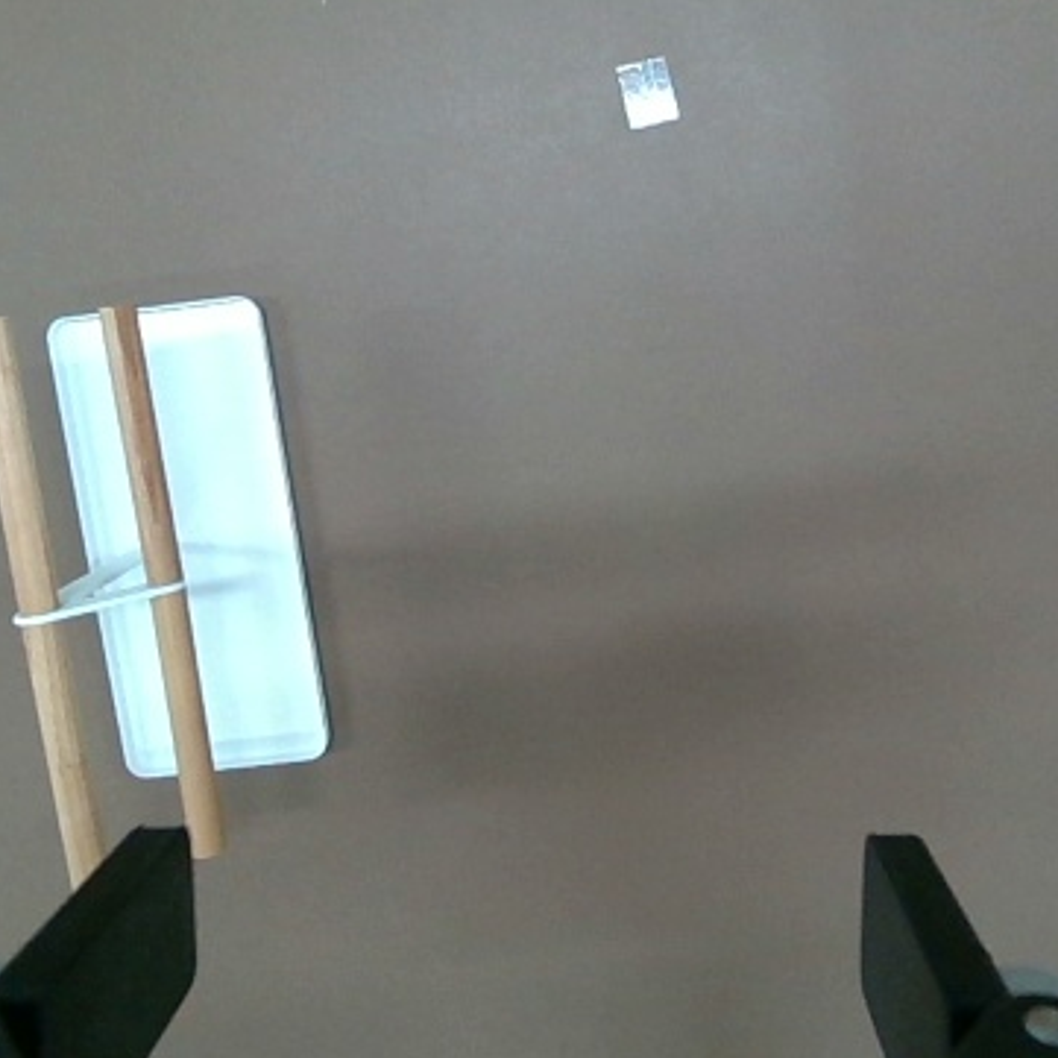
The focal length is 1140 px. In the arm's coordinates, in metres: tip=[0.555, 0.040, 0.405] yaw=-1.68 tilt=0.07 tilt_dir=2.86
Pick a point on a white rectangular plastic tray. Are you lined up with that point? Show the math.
White rectangular plastic tray: at (206, 353)
Spot straight below the gripper: (593, 426)
Offset right in the image ~ -0.189 m
Offset up in the image ~ 0.040 m
Image right, in the arm's axes = (cos(yaw), sin(yaw)) = (cos(-1.68), sin(-1.68)) = (-0.109, -0.994)
Image up, in the arm's axes = (-sin(yaw), cos(yaw)) = (0.994, -0.109)
Move = offset right * image right + offset up * image up = -0.189 * (-0.109, -0.994) + 0.040 * (0.994, -0.109) = (0.060, 0.184) m
Goal = tip + move = (0.555, 0.040) + (0.060, 0.184) = (0.615, 0.224) m
Distance to move = sqrt(0.060**2 + 0.184**2) = 0.194 m
Lined up (within 0.02 m)? 0.194 >= 0.02, so no
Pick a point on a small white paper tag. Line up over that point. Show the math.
Small white paper tag: at (649, 98)
Spot straight below the gripper: (593, 426)
Offset right in the image ~ 0.029 m
Offset up in the image ~ 0.158 m
Image right, in the arm's axes = (cos(yaw), sin(yaw)) = (cos(-1.68), sin(-1.68)) = (-0.109, -0.994)
Image up, in the arm's axes = (-sin(yaw), cos(yaw)) = (0.994, -0.109)
Move = offset right * image right + offset up * image up = 0.029 * (-0.109, -0.994) + 0.158 * (0.994, -0.109) = (0.154, -0.046) m
Goal = tip + move = (0.555, 0.040) + (0.154, -0.046) = (0.709, -0.006) m
Distance to move = sqrt(0.154**2 + (-0.046)**2) = 0.161 m
Already lined up (within 0.02 m)? 0.161 >= 0.02, so no
